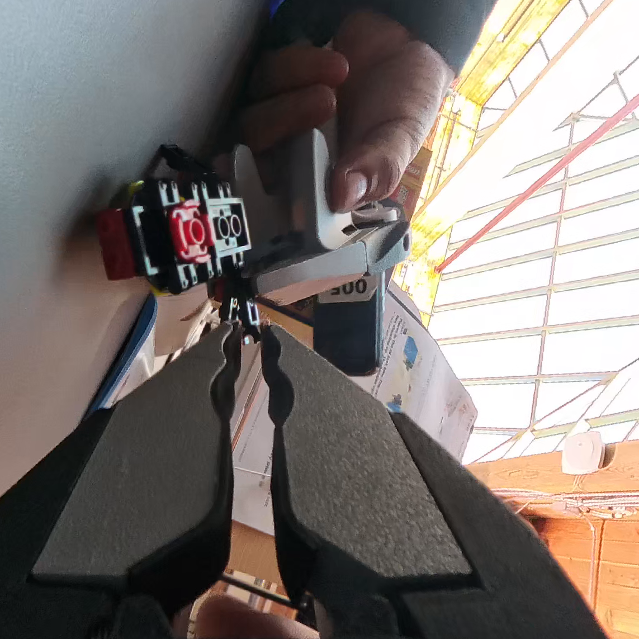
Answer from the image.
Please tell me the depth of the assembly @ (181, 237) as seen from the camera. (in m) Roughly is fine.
roughly 0.11 meters
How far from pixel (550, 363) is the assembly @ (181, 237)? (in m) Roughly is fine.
roughly 5.73 meters
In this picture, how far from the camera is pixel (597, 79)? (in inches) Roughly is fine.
roughly 205 inches
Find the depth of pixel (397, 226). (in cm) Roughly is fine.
roughly 23 centimeters
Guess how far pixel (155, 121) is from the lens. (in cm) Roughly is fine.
roughly 13 centimeters
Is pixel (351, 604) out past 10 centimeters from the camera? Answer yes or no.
no
